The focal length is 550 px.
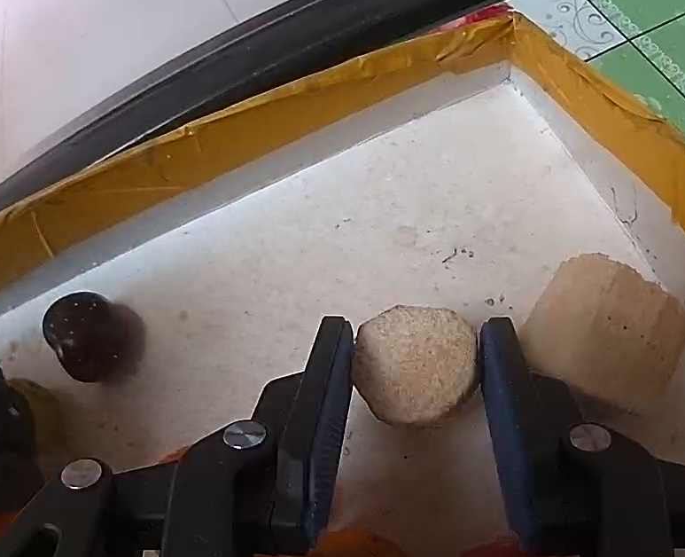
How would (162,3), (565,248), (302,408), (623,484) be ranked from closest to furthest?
(623,484), (302,408), (565,248), (162,3)

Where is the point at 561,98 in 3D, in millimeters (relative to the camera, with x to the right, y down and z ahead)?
(63, -51, 143)

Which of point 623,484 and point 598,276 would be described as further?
point 598,276

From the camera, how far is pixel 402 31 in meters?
0.183

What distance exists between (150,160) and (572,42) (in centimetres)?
15.0

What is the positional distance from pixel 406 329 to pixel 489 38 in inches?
3.59

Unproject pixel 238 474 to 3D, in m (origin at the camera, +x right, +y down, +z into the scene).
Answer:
(-0.016, 0.030, 0.077)

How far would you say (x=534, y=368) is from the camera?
0.366ft

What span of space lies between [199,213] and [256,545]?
0.119m

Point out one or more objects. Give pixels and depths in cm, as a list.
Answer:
- larger cream-coloured block [610,333]: 10.4 cm

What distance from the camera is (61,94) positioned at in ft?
4.518

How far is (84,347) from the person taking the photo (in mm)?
146

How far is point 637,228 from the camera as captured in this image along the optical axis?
13.4 centimetres

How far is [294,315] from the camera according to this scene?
0.155 metres

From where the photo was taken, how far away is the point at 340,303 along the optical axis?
153 millimetres

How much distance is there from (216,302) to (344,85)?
74mm

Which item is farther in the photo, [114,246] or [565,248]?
[114,246]

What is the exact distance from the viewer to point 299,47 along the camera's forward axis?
0.600 feet
